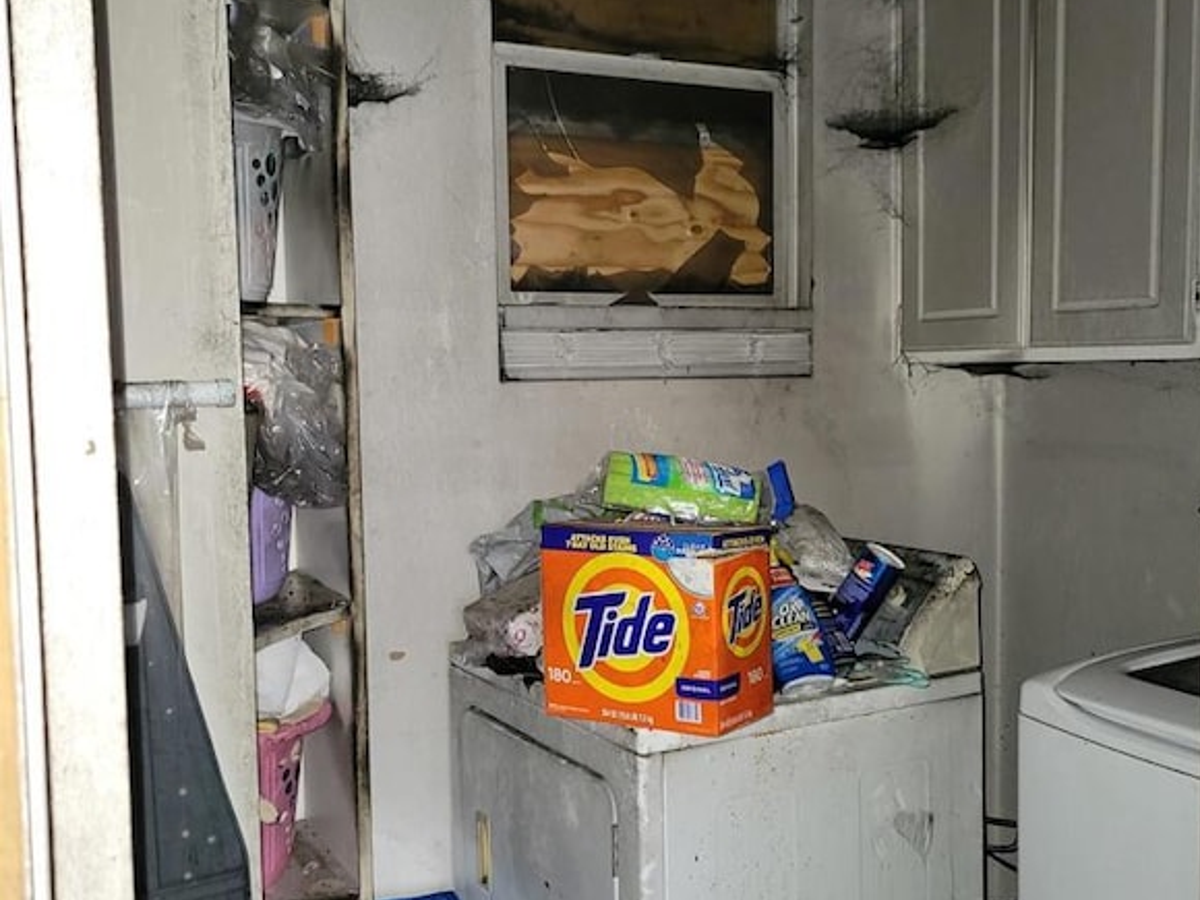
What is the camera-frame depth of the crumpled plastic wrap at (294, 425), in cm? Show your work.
Opposite edges: (289, 322), (298, 508)
Physical span parallel to the image plane ≈ 27.1 cm
Apparent span = √((298 - 289)² + (508 - 322)²) = 186 px
Focal length ≈ 1220 px
Distance from the camera = focal length × physical span / apparent span = 1220 × 27.1 / 186 = 177.8 cm
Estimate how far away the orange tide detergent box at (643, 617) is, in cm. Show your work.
Opposite edges: (541, 630), (772, 630)
Physical span parallel to the image plane ≈ 31.9 cm
Apparent span = 772 - 541 = 231 px
Distance from the camera = focal length × physical span / apparent span = 1220 × 31.9 / 231 = 168.5 cm
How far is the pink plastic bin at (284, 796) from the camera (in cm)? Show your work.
Opposite edges: (320, 701), (266, 894)
Physical span parallel to the image plane ≈ 30.4 cm
Apparent span = √((320 - 266)² + (894 - 701)²) = 200 px
Distance from the camera = focal length × physical span / apparent span = 1220 × 30.4 / 200 = 185.4 cm
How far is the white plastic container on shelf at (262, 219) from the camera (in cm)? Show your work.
Opposite edges: (258, 117), (258, 304)
Physical span parallel to the image plane ≈ 27.0 cm
Apparent span = 304 - 117 = 187 px
Distance from the camera = focal length × physical span / apparent span = 1220 × 27.0 / 187 = 176.1 cm
